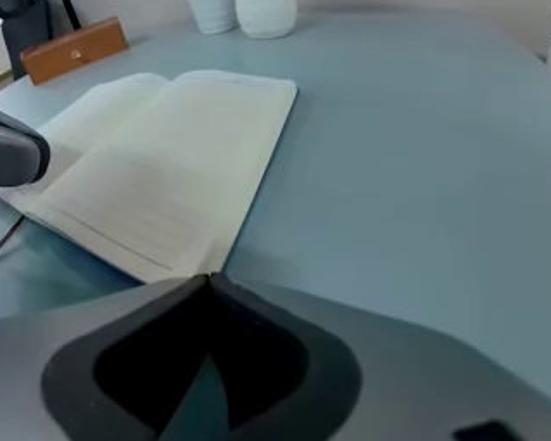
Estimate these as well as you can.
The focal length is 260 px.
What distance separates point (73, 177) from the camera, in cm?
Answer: About 15.3 cm
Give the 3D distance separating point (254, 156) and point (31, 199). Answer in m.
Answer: About 0.168 m
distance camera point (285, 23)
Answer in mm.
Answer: About 332 mm
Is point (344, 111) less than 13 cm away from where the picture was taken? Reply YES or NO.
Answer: NO
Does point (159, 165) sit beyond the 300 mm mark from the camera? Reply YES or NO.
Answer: NO
